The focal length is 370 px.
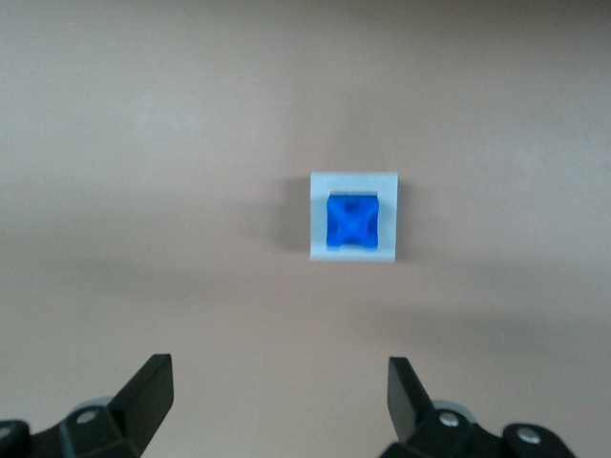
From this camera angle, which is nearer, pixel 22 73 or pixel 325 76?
pixel 325 76

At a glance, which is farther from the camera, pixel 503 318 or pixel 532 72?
pixel 503 318

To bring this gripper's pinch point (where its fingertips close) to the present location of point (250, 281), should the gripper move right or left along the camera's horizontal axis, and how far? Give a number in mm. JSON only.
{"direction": "left", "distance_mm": 70}

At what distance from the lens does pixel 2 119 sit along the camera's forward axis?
499mm

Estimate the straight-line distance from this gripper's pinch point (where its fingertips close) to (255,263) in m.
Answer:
0.343

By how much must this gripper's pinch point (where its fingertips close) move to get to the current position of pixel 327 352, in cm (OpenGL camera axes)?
(3.4, -11.4, -34.3)

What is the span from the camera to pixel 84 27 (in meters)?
0.475

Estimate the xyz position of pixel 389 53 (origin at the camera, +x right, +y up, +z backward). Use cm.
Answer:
(9.8, 21.5, -44.7)

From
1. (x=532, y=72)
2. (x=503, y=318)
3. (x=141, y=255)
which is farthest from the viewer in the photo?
(x=141, y=255)

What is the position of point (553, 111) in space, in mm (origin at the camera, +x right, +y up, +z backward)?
(294, 143, -439)

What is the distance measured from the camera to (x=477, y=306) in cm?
47.4

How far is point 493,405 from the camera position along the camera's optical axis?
1.598ft

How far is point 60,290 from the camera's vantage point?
52.1 cm

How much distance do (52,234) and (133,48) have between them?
279 mm

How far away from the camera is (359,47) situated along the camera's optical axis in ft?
1.475

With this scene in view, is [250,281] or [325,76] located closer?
[325,76]

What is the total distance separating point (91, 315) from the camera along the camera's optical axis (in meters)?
0.521

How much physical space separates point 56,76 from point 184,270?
0.309 meters

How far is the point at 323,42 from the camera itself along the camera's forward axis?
45.2 centimetres

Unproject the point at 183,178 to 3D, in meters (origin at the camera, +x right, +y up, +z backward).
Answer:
(-0.167, 0.067, -0.487)

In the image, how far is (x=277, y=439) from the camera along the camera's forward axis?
0.519 meters

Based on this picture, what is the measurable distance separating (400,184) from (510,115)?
0.155 metres

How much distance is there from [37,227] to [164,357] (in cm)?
50.0

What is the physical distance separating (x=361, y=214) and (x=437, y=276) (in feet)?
0.535

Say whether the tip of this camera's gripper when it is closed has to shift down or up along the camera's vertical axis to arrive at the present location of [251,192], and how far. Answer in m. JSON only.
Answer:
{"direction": "up", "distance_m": 0.102}

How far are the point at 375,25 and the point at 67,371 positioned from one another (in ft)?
2.096

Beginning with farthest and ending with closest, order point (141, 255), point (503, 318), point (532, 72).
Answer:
point (141, 255) > point (503, 318) > point (532, 72)
